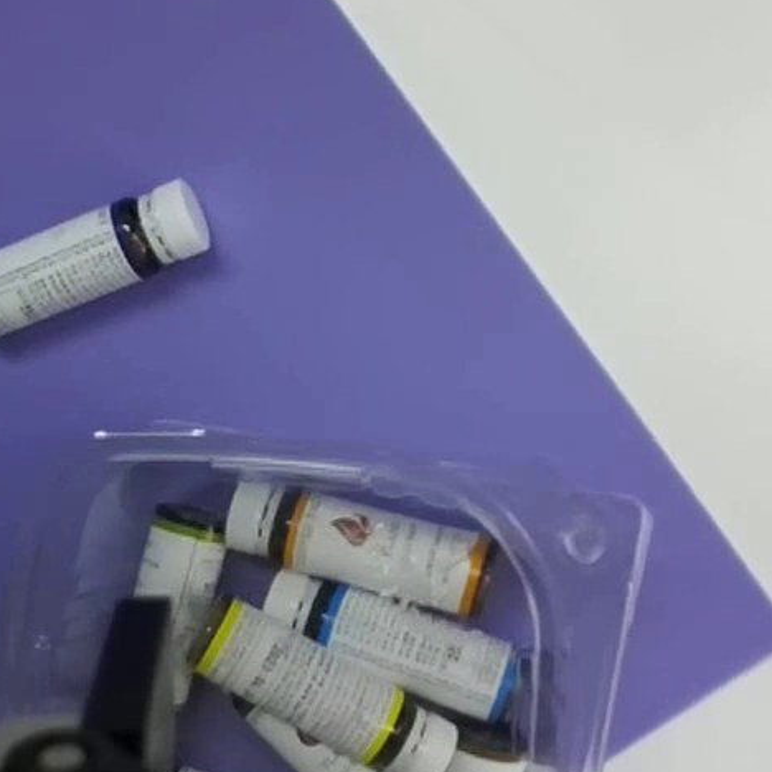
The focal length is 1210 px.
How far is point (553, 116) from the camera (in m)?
0.345
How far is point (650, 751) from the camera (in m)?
0.362
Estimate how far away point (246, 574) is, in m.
0.370
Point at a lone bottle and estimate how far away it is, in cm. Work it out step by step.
Pixel: (50, 273)
Edge pixels: (63, 221), (95, 300)
Apparent size = sqrt((95 - 63)^2 + (300 - 221)^2) = 85 px
Actual size: about 2.4 cm
Distance from the camera = focal length * actual size / apparent size = 1210 * 2.4 / 85 = 34.2 cm
